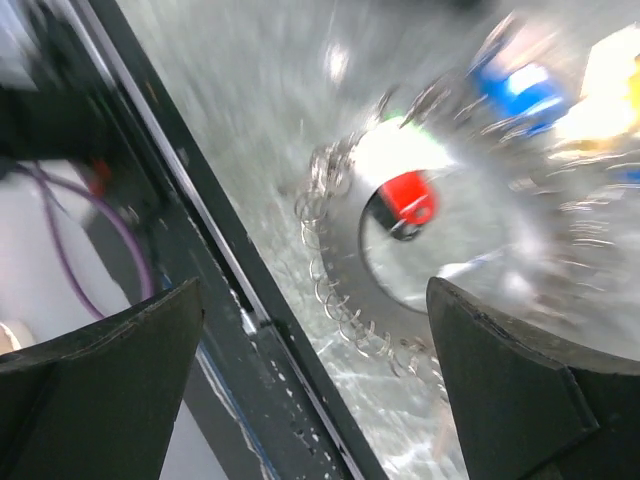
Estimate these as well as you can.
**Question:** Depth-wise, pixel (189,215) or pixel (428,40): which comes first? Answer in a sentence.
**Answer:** Comparing pixel (189,215) and pixel (428,40), the smaller distance from the camera belongs to pixel (428,40).

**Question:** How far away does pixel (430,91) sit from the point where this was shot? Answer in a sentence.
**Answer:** The range from the camera to pixel (430,91) is 20.8 cm.

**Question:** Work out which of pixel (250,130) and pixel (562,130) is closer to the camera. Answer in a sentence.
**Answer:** Comparing how far pixel (250,130) and pixel (562,130) are from the camera, the nearer is pixel (562,130).

